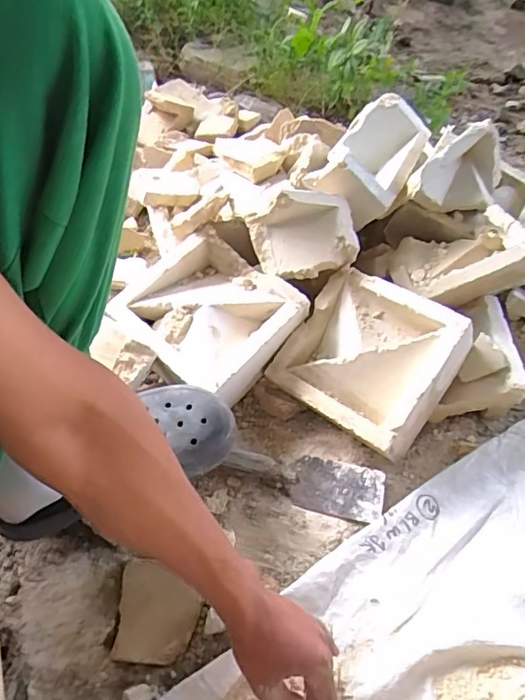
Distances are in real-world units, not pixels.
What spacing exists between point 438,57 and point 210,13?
53.81 inches

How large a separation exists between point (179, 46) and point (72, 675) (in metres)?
1.36

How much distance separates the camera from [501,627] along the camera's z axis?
0.55m

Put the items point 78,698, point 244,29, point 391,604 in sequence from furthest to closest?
1. point 244,29
2. point 391,604
3. point 78,698

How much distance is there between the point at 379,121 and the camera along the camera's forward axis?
0.81 meters

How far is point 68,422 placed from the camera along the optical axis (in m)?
0.30

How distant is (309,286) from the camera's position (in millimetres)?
717

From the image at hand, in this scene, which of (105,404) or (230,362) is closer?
(105,404)

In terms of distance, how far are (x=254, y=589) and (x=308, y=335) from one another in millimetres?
373

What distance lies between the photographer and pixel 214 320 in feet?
2.28

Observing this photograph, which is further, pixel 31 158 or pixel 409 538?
pixel 409 538

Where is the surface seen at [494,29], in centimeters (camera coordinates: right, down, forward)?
(107.5, -148.4, 235.6)

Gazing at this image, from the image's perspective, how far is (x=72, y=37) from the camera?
0.23 meters

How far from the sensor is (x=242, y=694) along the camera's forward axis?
514mm

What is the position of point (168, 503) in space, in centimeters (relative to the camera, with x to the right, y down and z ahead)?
(-6.6, 10.7, 35.6)

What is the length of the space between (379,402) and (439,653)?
289 mm

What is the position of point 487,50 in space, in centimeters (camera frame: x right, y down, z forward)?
(97.9, -130.2, 221.3)

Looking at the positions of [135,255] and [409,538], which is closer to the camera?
[409,538]

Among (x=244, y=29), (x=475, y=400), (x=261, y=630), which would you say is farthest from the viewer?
(x=244, y=29)

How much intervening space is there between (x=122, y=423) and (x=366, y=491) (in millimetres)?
401

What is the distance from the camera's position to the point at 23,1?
22.2 centimetres

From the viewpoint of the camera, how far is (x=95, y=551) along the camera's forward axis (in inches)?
23.21

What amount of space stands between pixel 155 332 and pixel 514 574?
0.53 metres
